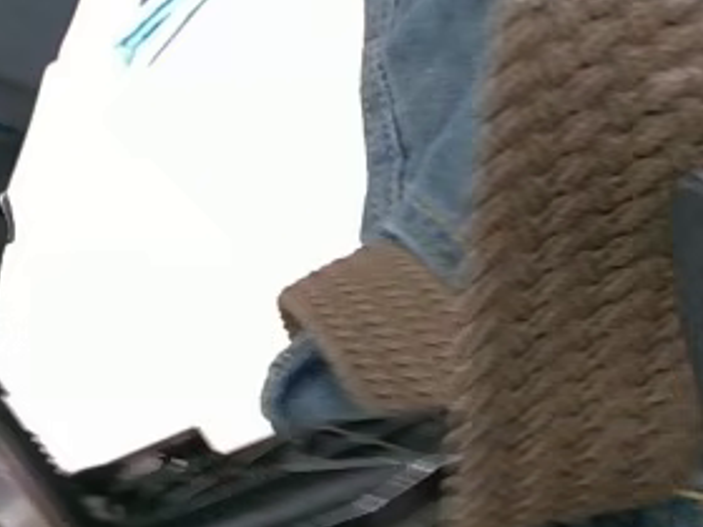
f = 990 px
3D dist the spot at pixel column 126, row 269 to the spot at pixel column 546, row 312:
36.1 cm
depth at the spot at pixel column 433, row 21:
28.5 cm
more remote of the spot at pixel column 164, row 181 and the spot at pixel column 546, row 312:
the spot at pixel column 164, row 181
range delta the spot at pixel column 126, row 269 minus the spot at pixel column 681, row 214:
34.7 cm
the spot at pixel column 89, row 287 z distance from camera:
48.1 cm
